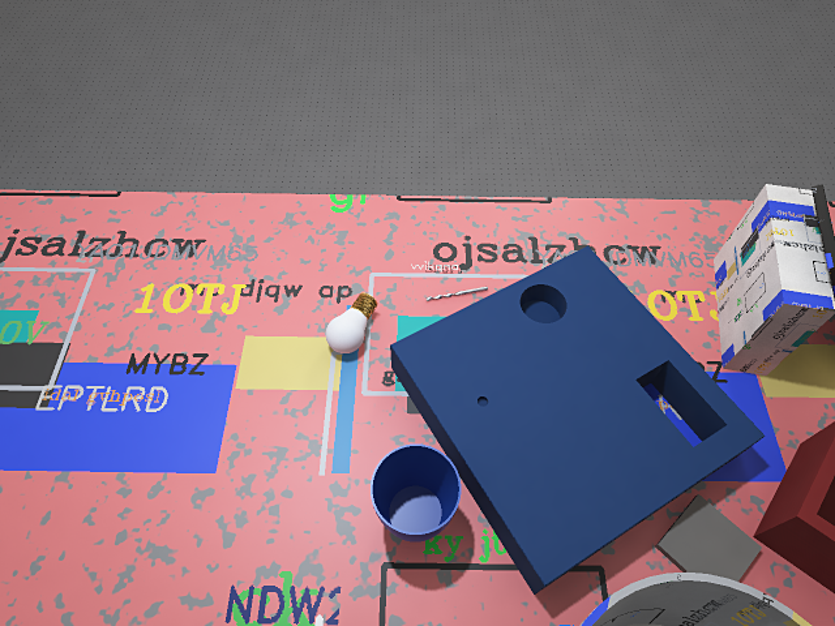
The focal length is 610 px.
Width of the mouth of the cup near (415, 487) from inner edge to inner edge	50 mm
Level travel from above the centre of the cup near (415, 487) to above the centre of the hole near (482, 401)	77 mm
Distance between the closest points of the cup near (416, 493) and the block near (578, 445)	13 mm
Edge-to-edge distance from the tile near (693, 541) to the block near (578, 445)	5 mm
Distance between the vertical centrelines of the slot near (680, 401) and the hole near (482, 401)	131 mm
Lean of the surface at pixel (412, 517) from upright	90°
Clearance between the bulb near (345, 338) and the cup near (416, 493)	101 mm
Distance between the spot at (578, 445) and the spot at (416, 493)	110 mm
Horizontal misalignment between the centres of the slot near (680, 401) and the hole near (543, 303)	113 mm
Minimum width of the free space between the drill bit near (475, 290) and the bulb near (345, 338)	41 mm
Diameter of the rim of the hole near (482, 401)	7 mm
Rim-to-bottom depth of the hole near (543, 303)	22 mm
